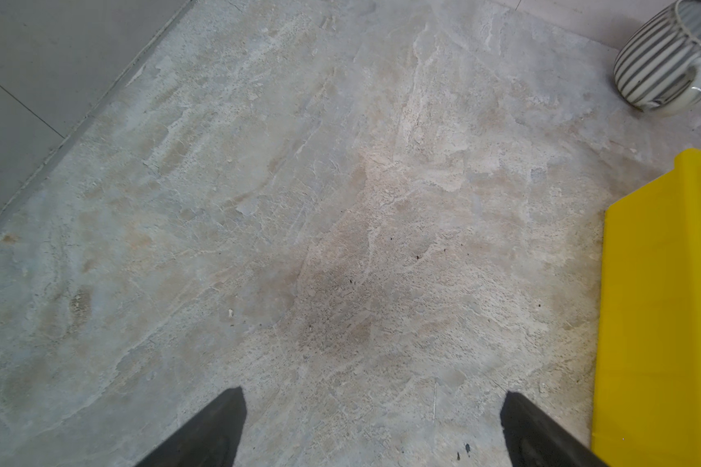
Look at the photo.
which way to nudge the arm for the striped mug at (679, 55), left or right right
How deep is the striped mug at (679, 55) relative to the fingertips, in the gripper's pointing direction (m)? Roughly is fine. 0.24
